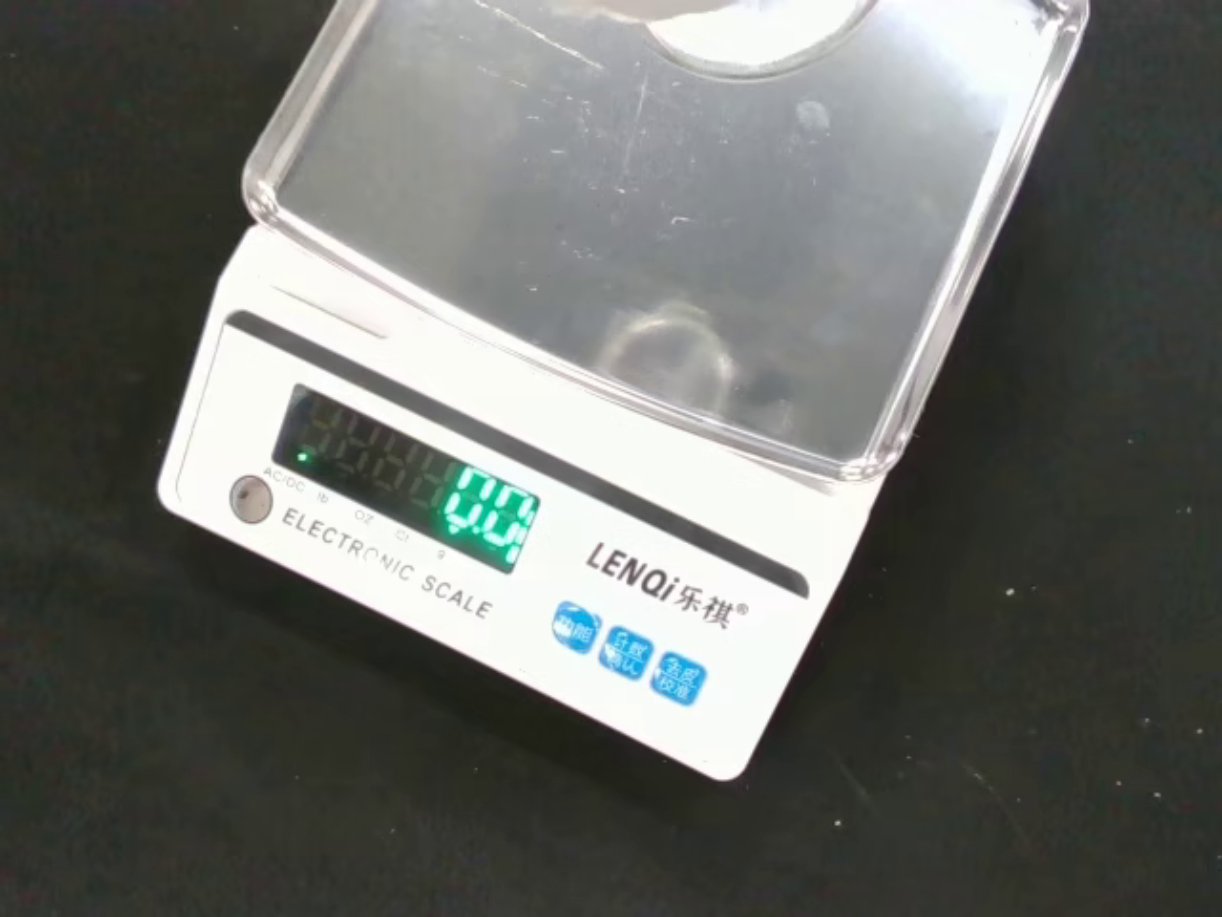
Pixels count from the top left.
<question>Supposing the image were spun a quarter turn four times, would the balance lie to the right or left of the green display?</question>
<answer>right</answer>
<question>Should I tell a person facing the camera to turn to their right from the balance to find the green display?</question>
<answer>yes</answer>
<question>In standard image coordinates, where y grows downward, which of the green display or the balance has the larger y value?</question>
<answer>the green display</answer>
